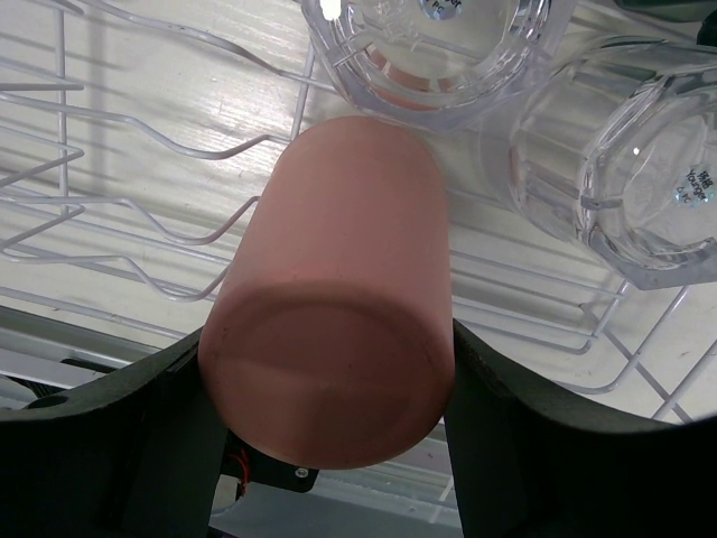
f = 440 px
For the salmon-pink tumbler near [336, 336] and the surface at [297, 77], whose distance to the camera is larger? surface at [297, 77]
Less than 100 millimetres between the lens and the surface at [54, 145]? No
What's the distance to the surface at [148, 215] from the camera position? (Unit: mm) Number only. 252
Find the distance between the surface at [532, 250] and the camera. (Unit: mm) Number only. 253
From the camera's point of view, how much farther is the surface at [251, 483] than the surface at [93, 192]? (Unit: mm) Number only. 106
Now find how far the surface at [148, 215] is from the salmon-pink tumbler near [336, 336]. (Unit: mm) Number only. 200
